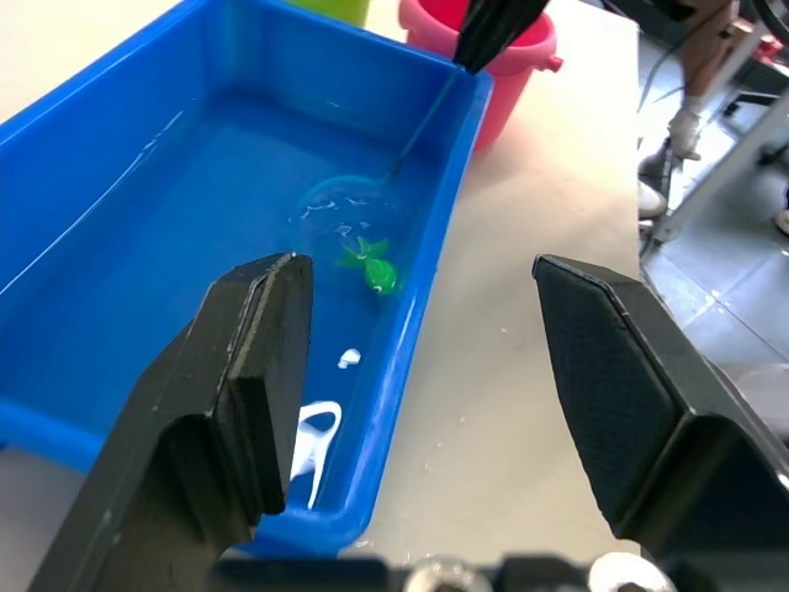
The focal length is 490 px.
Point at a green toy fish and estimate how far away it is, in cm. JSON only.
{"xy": [379, 271], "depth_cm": 24.9}
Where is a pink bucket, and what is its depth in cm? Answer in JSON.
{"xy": [432, 21], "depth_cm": 29.9}
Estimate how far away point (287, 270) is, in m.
0.077
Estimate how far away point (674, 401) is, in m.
0.055
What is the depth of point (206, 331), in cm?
6.2
